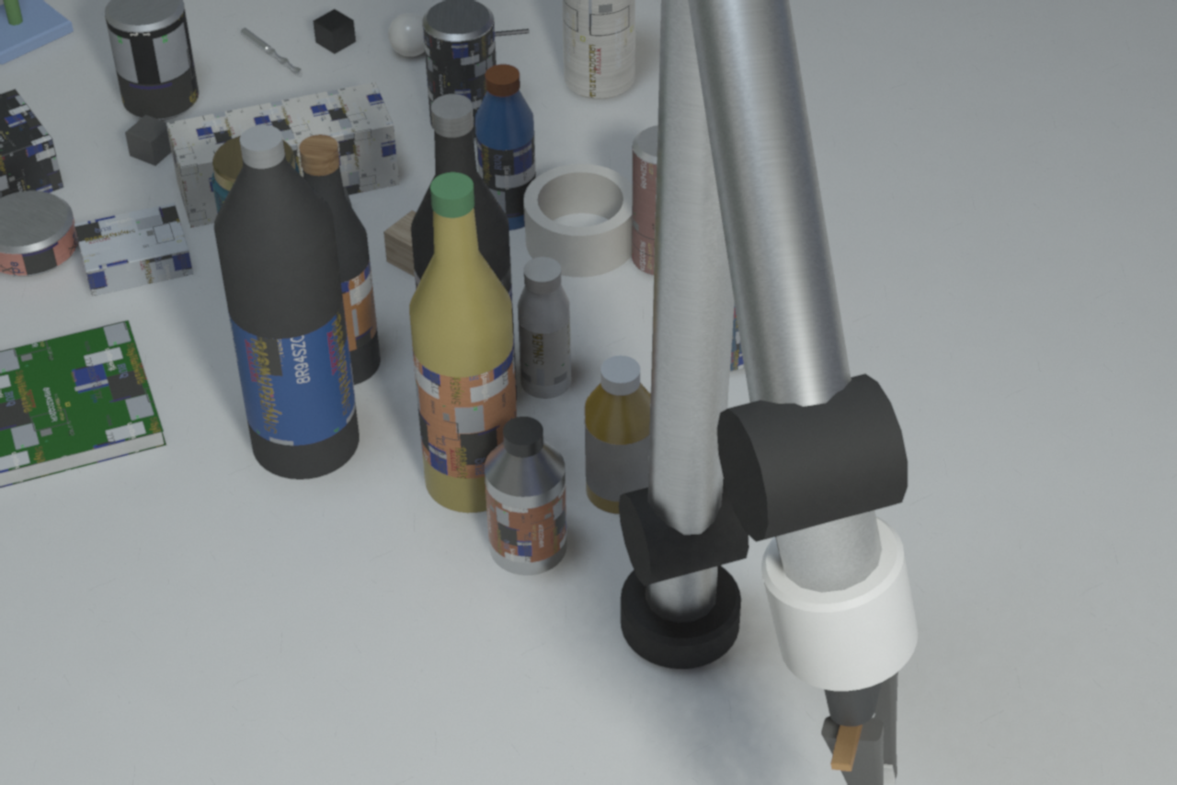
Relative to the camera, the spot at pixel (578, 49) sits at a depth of 202 centimetres.
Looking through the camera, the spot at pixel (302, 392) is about 164 centimetres away.
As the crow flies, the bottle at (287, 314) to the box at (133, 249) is 34 centimetres.
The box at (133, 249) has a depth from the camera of 187 centimetres.
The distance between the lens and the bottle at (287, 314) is 158 centimetres.
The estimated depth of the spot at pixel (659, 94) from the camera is 124 centimetres.
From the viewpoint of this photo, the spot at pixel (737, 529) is 150 centimetres away.
